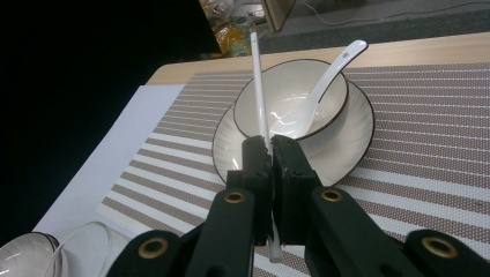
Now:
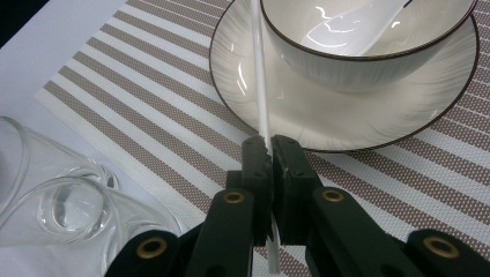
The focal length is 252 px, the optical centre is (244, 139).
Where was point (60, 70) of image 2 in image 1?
[112, 188]
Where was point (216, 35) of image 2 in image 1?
[215, 140]
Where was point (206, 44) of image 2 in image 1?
[209, 147]
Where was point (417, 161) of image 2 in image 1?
[361, 192]
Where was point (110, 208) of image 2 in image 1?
out of view
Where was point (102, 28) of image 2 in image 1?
[138, 152]
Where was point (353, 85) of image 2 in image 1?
hidden
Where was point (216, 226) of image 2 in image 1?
on the gripper
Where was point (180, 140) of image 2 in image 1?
[201, 217]
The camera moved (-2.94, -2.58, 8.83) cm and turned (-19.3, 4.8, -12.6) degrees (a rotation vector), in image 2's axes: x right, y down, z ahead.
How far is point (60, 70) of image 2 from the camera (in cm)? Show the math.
In image 1: (112, 188)
Lens distortion: small
Corrected for the turn = (112, 188) rotated by (19.3, -4.8, 12.6) degrees = (84, 69)
Disparity in x = 84 - 60 = 24 px
Pixels from centre = 84 - 244 = -160 px
Depth = (focal length * move right - pixels from centre * move ahead) / disparity = (252 * (-2.94) - (-160) * 8.83) / 24 = (-740.88 - (-1412.8)) / 24 = 671.92 / 24 = 28.0 cm
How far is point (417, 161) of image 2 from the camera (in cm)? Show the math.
In image 1: (361, 192)
Lens distortion: small
Corrected for the turn = (361, 192) rotated by (19.3, -4.8, 12.6) degrees = (329, 127)
Disparity in x = 329 - 417 = -88 px
Pixels from centre = 329 - 244 = 85 px
Depth = (focal length * move right - pixels from centre * move ahead) / disparity = (252 * (-2.94) - 85 * 8.83) / (-88) = (-740.88 - 750.55) / (-88) = -1491.43 / (-88) = 16.9 cm
